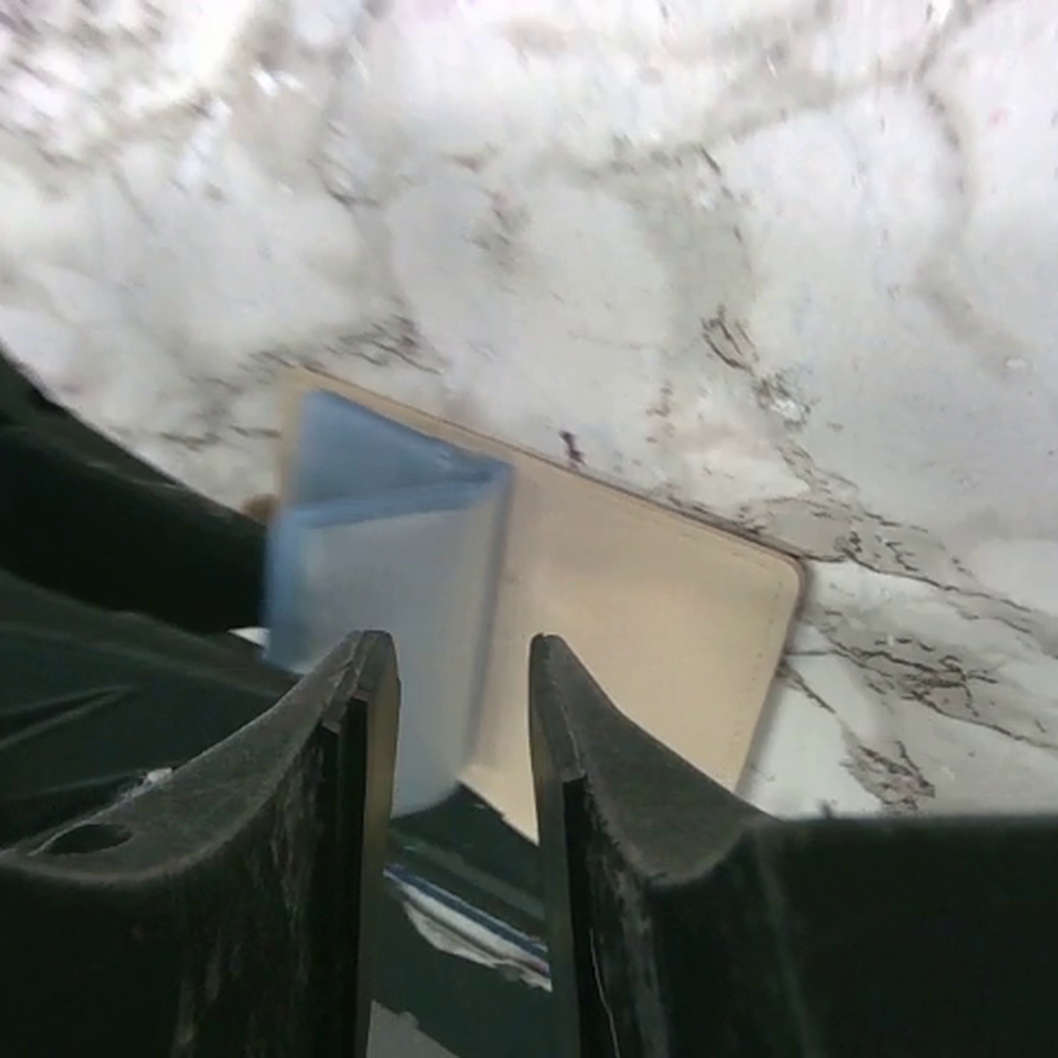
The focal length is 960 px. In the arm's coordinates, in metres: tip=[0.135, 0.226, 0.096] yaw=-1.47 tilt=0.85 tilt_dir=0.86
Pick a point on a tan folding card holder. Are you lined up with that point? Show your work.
Tan folding card holder: pixel (664, 596)
Spot straight below the gripper: (705, 529)
Gap right in the picture ≈ -0.010 m
Gap up in the picture ≈ -0.018 m
Picture right, in the arm's axes = (cos(yaw), sin(yaw)) = (cos(-1.47), sin(-1.47)) = (0.101, -0.995)
Picture up, in the arm's axes = (-sin(yaw), cos(yaw)) = (0.995, 0.101)
Move = gap right × picture right + gap up × picture up = -0.010 × (0.101, -0.995) + (-0.018) × (0.995, 0.101) = (-0.019, 0.008) m
New position = tip + move = (0.135, 0.226) + (-0.019, 0.008) = (0.116, 0.234) m
Distance to move = √((-0.019)² + 0.008²) = 0.021 m
Lined up (within 0.02 m)? 0.021 ≥ 0.02, so no
